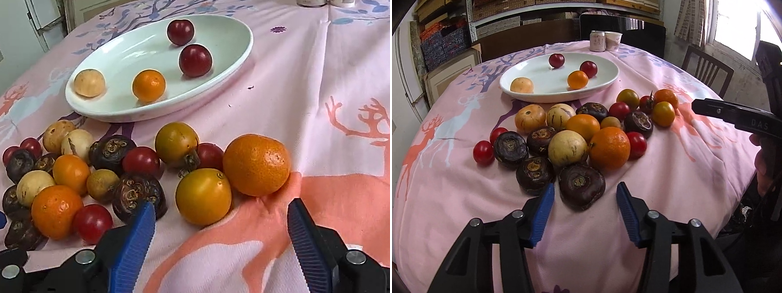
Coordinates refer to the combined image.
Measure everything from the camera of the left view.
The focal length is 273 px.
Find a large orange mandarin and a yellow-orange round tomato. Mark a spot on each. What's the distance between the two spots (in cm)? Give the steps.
Large orange mandarin: pixel (257, 164), depth ≈ 17.0 cm
Yellow-orange round tomato: pixel (203, 196), depth ≈ 16.6 cm
Offset across the image ≈ 3.9 cm
Depth offset = 17.0 − 16.6 = 0.4 cm
Straight-line distance = √(offset across the image² + depth offset²) = √(3.9² + 0.4²) = 3.9 cm
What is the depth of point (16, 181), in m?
0.23
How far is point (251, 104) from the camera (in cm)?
27.4
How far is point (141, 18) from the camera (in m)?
0.59
